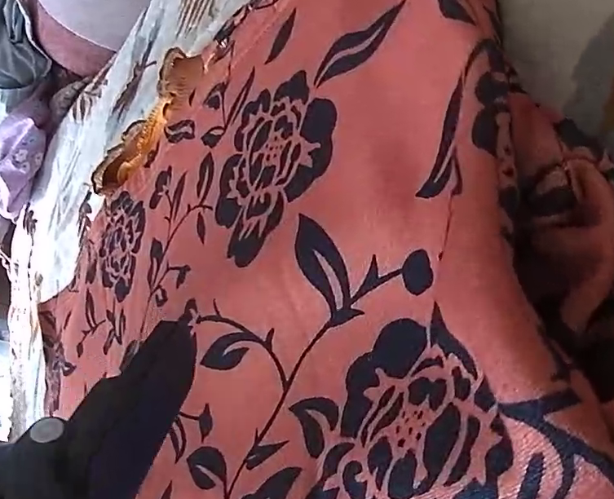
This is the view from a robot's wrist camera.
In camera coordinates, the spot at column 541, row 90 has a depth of 0.12 metres.
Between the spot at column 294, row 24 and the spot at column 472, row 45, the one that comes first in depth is the spot at column 472, row 45.
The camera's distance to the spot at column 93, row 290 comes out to 0.34 metres.
